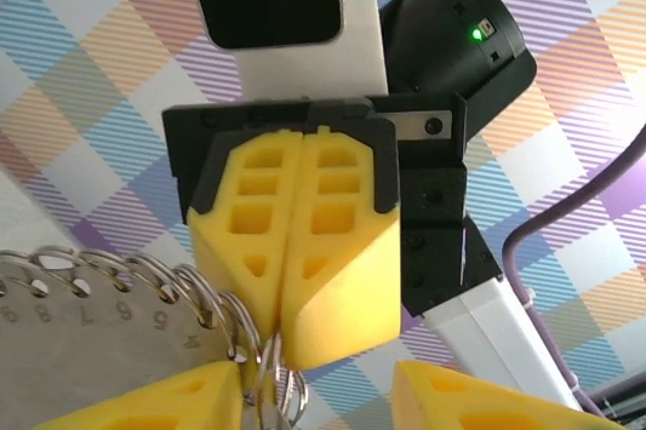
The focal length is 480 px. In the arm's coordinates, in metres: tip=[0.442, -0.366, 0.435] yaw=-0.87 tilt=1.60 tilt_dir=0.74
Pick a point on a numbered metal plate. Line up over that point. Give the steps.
Numbered metal plate: pixel (38, 359)
Where the gripper would land: (279, 408)
Gap right in the image ≈ -0.034 m
Gap up in the image ≈ 0.014 m
Image right, in the arm's axes = (cos(yaw), sin(yaw)) = (cos(-0.87), sin(-0.87)) = (0.645, -0.764)
Image up, in the arm's axes = (-sin(yaw), cos(yaw)) = (0.764, 0.645)
Move = gap right · image right + gap up · image up = -0.034 · (0.645, -0.764) + 0.014 · (0.764, 0.645) = (-0.011, 0.035) m
New position = tip + move = (0.442, -0.366) + (-0.011, 0.035) = (0.431, -0.331) m
Length of the move = √((-0.011)² + 0.035²) = 0.037 m
Lined up to begin with (within 0.02 m)? 0.037 ≥ 0.02, so no
